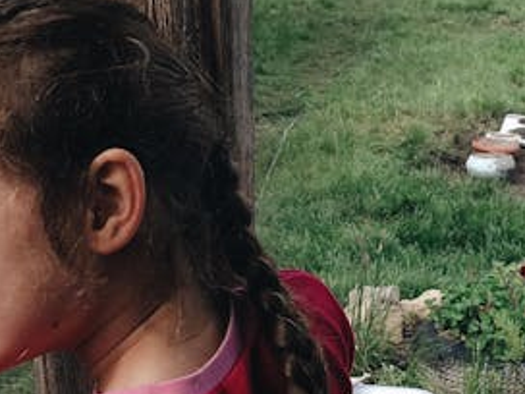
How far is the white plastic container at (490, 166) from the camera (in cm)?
1002.3
